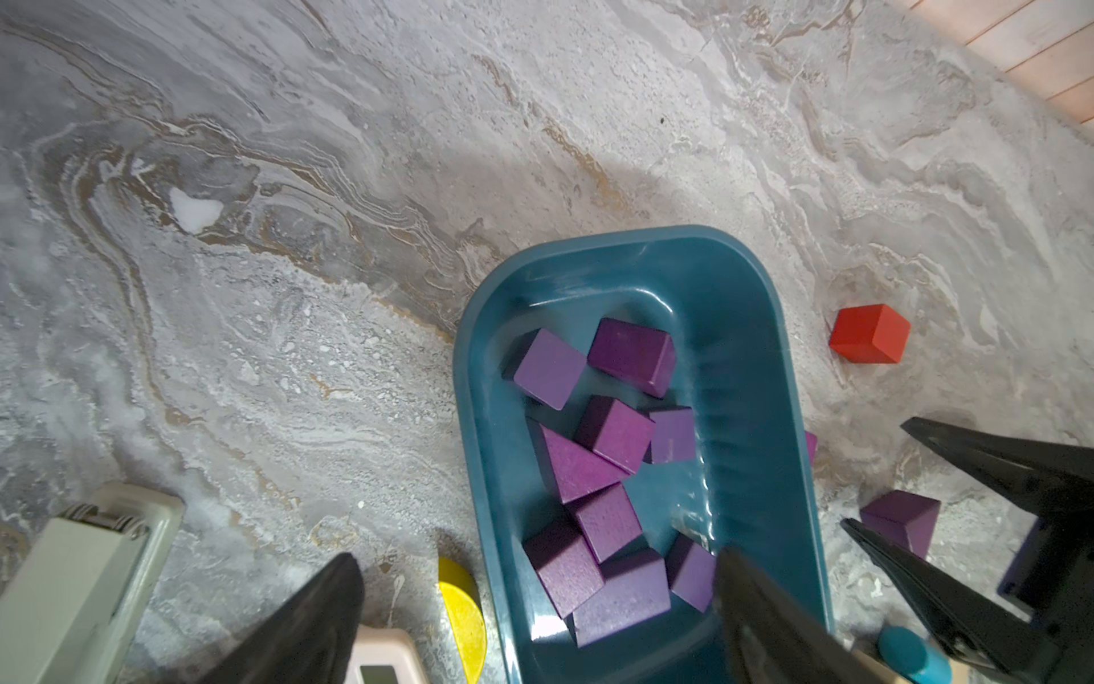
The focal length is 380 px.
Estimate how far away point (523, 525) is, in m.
0.219
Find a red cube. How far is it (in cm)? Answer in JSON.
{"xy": [868, 332], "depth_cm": 26.0}
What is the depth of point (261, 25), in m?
0.189
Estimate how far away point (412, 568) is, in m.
0.201
